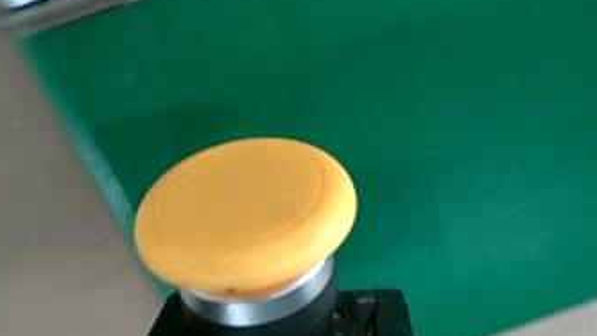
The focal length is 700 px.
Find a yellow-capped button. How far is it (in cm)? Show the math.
Location: (242, 220)
Opposite edges: (149, 266), (343, 169)
Apparent span = sqrt((343 - 149)^2 + (266 - 169)^2) = 217 px
True span: about 3.7 cm
Depth = focal length * true span / apparent span = 700 * 3.7 / 217 = 11.9 cm
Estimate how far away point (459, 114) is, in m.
0.193
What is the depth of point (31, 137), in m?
0.248
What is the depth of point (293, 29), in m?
0.175
